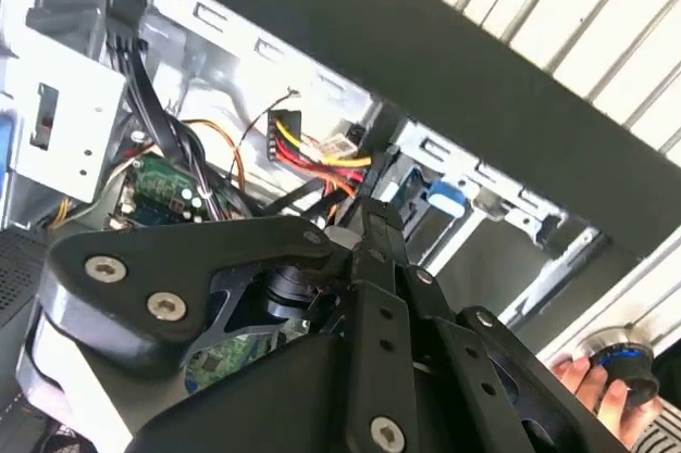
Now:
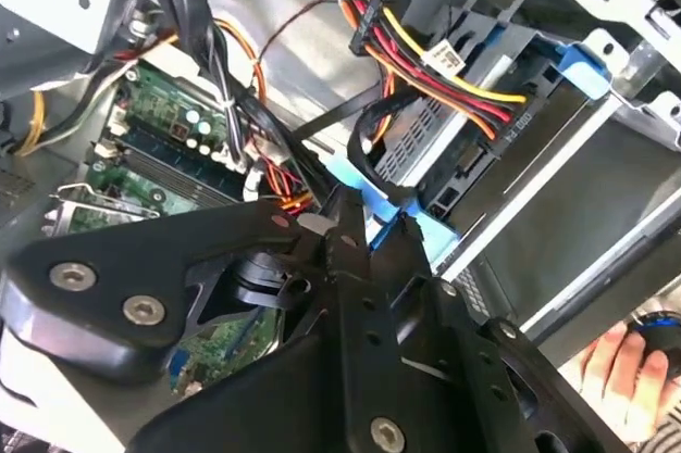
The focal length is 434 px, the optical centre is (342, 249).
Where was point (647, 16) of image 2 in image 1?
[476, 168]
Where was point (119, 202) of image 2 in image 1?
hidden
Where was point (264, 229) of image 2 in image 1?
on the gripper
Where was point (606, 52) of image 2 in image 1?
[461, 185]
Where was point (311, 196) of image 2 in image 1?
hidden
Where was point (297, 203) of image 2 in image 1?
hidden
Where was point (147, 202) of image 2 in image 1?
hidden
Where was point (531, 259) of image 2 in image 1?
hidden
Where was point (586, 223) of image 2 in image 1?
[499, 289]
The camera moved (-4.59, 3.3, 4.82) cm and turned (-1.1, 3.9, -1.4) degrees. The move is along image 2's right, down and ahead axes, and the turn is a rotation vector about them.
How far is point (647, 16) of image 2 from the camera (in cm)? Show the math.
Same point in image 1: (476, 168)
Lens distortion: small
Corrected for the turn = (476, 168) rotated by (1.1, -3.9, 1.4) degrees = (447, 164)
Shift in x = 447 - 647 = -200 px
Pixels from centre = 447 - 342 = 105 px
Depth = (focal length · move right - pixels from centre · move ahead) / shift = (434 · (-4.59) - 105 · 4.82) / (-200) = (-1992.06 - 506.1) / (-200) = -2498.16 / (-200) = 12.5 cm
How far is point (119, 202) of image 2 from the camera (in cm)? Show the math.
Same point in image 1: hidden, so can't triangulate
Estimated depth ≈ 30.6 cm
